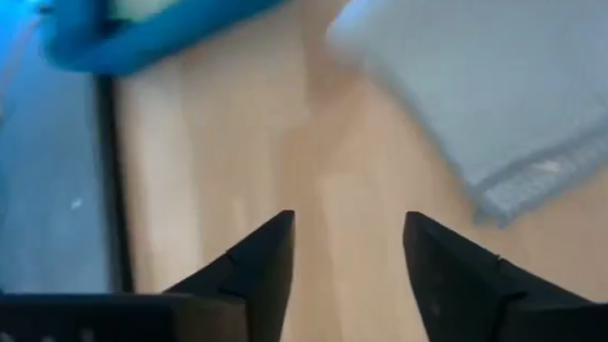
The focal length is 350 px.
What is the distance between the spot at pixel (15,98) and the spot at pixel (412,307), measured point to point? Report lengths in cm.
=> 59 cm
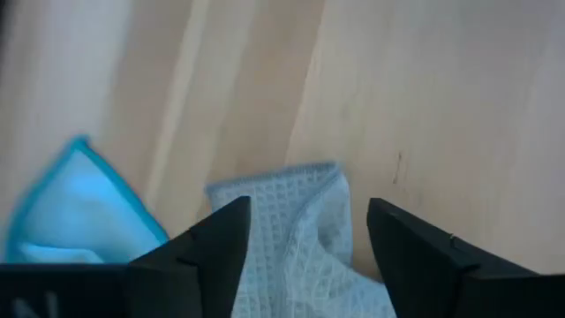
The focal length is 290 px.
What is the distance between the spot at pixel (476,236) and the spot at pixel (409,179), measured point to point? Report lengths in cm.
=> 5 cm
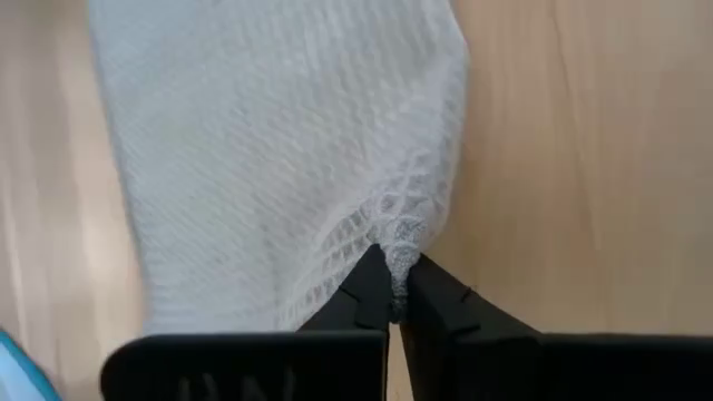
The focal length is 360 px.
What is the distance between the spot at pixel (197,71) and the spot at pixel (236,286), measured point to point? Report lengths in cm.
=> 11 cm
